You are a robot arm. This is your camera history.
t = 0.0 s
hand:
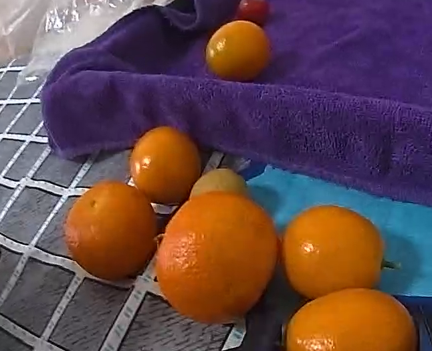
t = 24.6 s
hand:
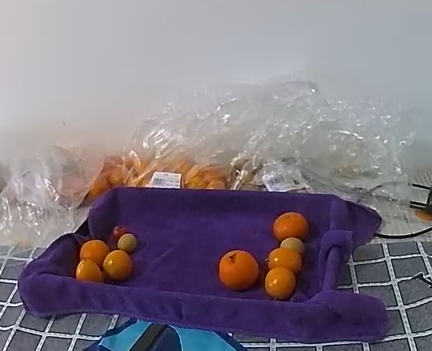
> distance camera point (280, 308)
34.8 centimeters
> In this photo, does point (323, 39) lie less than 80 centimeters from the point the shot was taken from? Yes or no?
yes
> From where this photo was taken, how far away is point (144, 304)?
39.7 centimeters
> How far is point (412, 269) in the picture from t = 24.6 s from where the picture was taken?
39.7 centimeters
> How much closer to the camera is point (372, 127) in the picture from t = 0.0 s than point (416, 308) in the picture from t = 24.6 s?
21.7 centimeters
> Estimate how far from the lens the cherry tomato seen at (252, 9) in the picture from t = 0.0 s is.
26.8 centimeters
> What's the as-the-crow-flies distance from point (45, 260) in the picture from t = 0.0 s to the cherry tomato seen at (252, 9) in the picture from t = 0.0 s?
20.1 centimeters
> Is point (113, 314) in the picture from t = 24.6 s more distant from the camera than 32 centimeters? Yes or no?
yes
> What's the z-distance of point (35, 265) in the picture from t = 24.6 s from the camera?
44.8 centimeters
